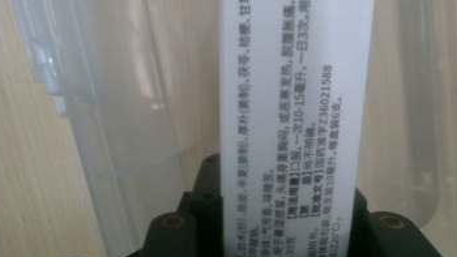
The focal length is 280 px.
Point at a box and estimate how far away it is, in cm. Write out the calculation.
Location: (297, 131)
Edges: (221, 156), (358, 156)
Span in pixels = 358 - 221 = 137 px
Physical span: about 3.2 cm
Distance = focal length * physical span / span in pixels = 280 * 3.2 / 137 = 6.5 cm
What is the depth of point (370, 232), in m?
0.070
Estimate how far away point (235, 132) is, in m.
0.062
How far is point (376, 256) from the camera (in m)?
0.064
